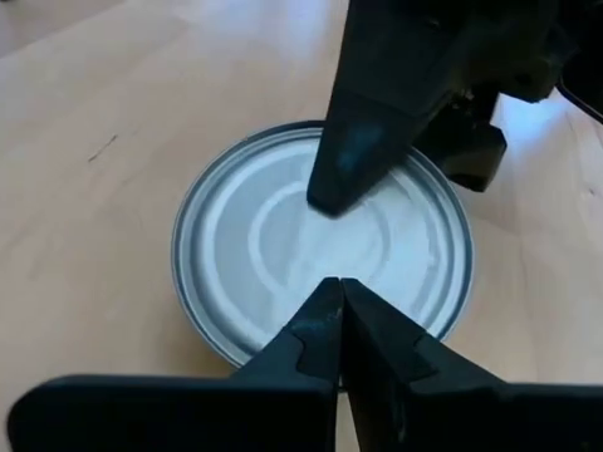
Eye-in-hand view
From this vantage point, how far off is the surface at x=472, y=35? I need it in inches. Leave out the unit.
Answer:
5
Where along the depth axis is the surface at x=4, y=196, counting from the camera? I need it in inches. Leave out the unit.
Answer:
5
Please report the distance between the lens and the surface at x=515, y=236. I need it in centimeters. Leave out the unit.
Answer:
20
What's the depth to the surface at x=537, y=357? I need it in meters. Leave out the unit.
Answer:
0.16
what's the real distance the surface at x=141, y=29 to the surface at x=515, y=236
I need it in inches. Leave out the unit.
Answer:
9
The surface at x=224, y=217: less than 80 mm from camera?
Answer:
No
